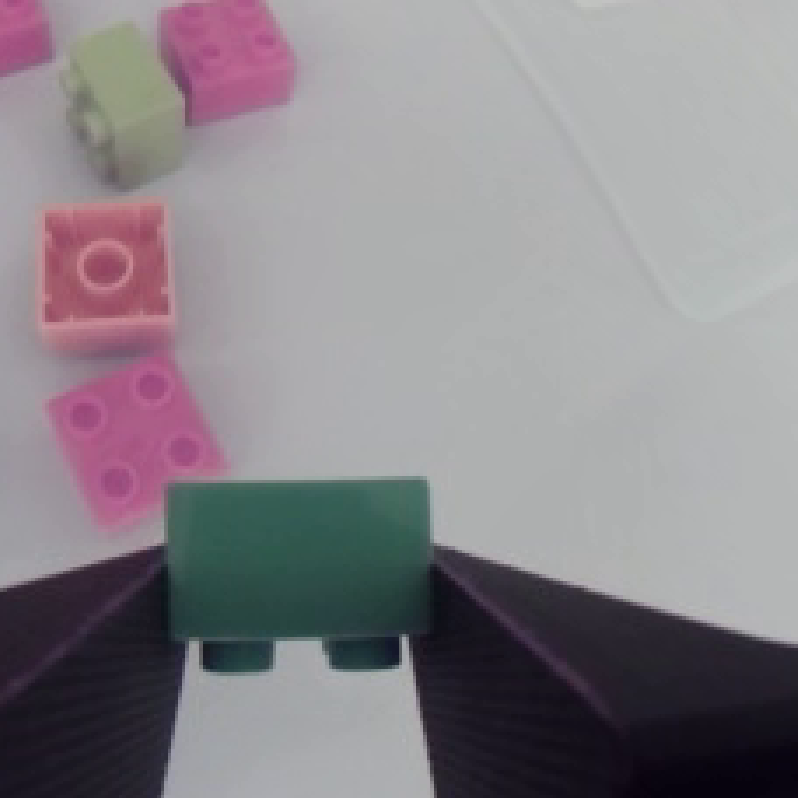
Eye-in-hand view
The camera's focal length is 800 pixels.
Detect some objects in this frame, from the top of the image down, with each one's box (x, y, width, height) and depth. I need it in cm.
1. pink toy brick: [35, 203, 140, 151], 18.6 cm
2. pink toy brick: [46, 354, 182, 174], 16.8 cm

